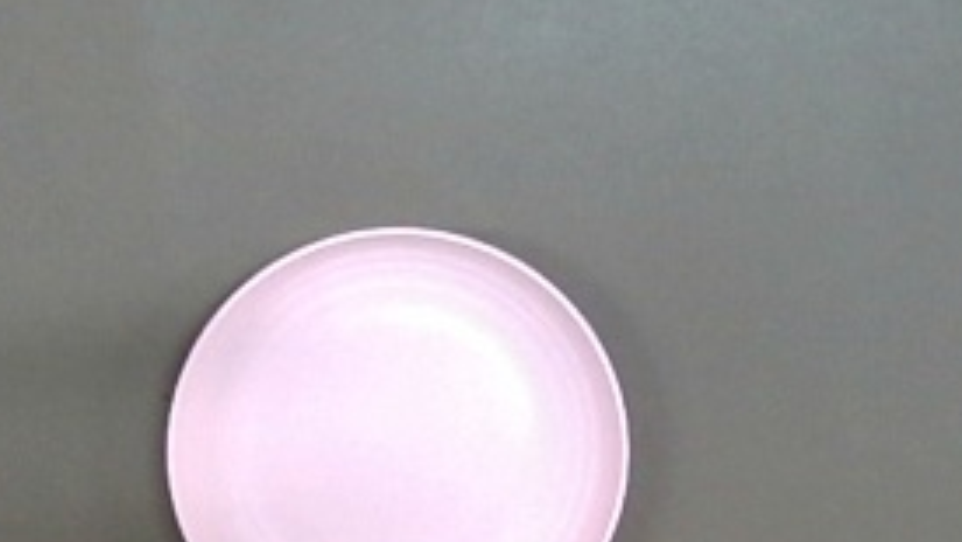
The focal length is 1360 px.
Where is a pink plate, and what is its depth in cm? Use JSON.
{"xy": [393, 435], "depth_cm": 59.3}
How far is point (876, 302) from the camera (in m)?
0.59
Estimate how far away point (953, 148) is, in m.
0.58
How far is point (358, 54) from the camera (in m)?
0.58
